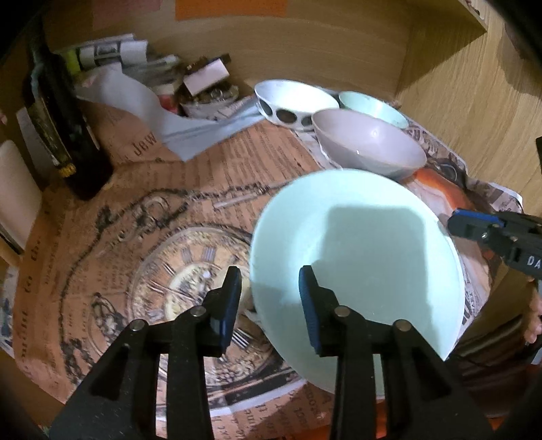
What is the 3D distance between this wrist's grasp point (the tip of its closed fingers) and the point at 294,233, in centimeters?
3.7

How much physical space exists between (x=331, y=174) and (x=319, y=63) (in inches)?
13.27

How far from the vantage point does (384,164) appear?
0.176 meters

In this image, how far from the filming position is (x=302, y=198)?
166mm

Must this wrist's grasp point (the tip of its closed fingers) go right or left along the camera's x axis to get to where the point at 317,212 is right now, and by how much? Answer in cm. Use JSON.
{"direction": "right", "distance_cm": 3.8}

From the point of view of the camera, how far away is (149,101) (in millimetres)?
222

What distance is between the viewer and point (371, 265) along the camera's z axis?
155mm

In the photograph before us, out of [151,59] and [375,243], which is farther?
[151,59]

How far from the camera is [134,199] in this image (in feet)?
0.642

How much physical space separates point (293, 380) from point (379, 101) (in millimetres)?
492

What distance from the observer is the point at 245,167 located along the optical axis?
243 millimetres

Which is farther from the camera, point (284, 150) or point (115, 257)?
point (284, 150)

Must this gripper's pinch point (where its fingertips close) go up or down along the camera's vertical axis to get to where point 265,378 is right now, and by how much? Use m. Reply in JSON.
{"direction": "down", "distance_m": 0.071}

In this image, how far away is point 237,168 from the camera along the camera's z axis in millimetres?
240

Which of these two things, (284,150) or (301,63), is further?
(301,63)

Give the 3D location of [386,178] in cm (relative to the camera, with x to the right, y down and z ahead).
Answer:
(11.7, -4.0, 18.6)

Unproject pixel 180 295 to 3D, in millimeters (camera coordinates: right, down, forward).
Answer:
(-68, 58, 137)

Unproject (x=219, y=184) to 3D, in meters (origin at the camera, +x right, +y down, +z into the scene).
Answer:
(-0.056, -0.036, 0.220)

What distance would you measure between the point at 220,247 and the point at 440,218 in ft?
0.854

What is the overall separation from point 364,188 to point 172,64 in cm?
30.2

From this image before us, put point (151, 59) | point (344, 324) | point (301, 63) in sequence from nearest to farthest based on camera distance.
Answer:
point (344, 324), point (151, 59), point (301, 63)

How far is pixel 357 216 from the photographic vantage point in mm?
176

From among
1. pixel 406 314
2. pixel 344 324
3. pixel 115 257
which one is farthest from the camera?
pixel 115 257

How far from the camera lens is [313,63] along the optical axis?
1.131 ft

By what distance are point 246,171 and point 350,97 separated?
29.7 cm

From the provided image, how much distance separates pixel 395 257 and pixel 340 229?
60mm

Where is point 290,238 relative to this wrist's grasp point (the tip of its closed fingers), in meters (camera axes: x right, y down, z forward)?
(0.014, -0.020, 0.018)
